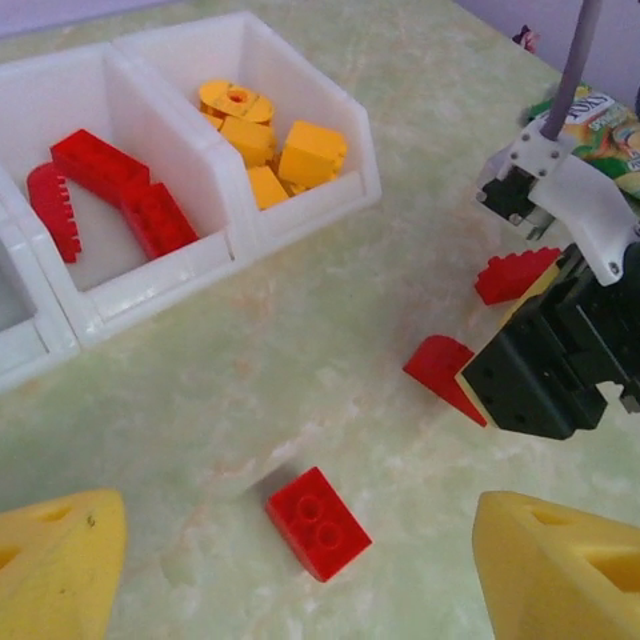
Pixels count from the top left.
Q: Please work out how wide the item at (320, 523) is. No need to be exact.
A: approx. 5 cm
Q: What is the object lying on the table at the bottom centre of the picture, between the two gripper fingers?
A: It is a red toy building brick.
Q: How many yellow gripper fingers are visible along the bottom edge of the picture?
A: Two fingers.
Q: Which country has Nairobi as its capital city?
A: Nairobi is the capital city of Kenya.
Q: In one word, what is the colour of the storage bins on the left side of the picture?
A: White.
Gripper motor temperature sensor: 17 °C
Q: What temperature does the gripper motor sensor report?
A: 17 °C.
